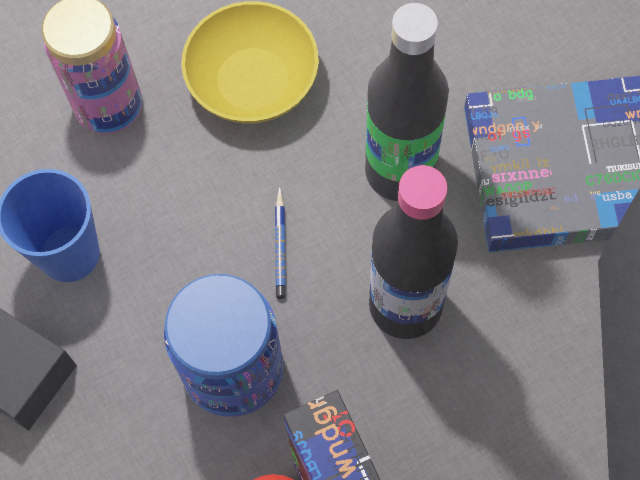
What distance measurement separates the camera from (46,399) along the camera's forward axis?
0.917 meters

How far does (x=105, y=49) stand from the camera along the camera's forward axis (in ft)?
2.961

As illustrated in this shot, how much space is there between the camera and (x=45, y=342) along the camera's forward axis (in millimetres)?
900

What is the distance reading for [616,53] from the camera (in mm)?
1032

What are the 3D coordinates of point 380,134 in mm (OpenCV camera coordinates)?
(46, -80, 886)

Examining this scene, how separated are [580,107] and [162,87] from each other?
36.0cm

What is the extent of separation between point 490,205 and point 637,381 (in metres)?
0.259

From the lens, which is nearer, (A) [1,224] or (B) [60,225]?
(A) [1,224]

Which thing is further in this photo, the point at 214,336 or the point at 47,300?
the point at 47,300

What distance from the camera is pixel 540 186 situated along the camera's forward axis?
3.138 ft

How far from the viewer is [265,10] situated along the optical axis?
1020 millimetres

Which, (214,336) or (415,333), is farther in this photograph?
(415,333)

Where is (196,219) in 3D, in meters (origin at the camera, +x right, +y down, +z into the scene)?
(-0.103, -0.017, 0.983)

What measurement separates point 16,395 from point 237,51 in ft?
1.173

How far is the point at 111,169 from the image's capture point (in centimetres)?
100.1

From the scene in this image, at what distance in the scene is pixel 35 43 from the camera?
1049mm

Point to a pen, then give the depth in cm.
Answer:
[280,248], 96.3 cm

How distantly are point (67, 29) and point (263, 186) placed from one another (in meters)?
0.208
